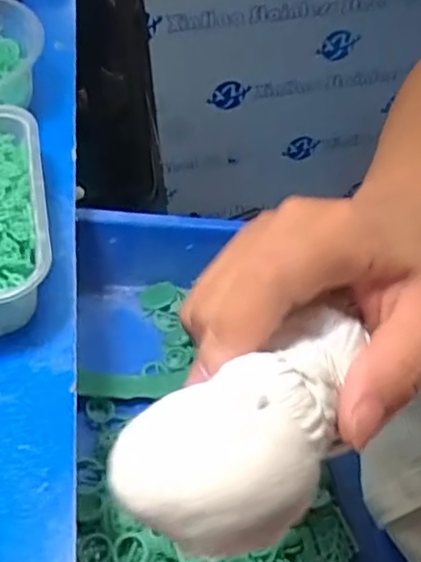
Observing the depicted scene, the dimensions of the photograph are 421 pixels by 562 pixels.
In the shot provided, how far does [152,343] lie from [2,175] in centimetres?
20.0

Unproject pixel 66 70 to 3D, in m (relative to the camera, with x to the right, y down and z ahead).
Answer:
(-0.109, -0.160, 0.491)

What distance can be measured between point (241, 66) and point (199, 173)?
229mm

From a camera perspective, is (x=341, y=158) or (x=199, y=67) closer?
(x=199, y=67)

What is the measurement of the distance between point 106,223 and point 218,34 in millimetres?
580

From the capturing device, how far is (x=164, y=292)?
542 mm

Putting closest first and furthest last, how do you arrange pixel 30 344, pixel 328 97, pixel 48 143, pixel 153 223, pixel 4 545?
pixel 4 545 < pixel 30 344 < pixel 48 143 < pixel 153 223 < pixel 328 97

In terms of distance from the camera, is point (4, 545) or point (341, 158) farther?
point (341, 158)

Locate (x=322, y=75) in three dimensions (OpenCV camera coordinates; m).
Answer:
(0.188, -0.346, 1.069)

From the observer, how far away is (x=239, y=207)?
1268mm

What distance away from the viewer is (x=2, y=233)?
32.6cm

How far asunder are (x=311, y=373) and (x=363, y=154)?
1111 millimetres

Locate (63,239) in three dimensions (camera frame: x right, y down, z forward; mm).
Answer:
(-86, -24, 385)

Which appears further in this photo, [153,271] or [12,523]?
[153,271]

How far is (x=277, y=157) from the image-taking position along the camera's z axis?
1.202 meters

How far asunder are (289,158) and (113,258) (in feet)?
2.477

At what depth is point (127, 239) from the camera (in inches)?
19.85

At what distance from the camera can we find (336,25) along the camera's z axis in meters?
0.991

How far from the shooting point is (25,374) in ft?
1.082

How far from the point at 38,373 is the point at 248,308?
0.578 feet

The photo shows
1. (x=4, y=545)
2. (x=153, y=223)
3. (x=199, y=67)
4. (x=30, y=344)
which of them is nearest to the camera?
(x=4, y=545)

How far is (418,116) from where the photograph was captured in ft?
1.140

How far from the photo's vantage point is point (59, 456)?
11.89 inches
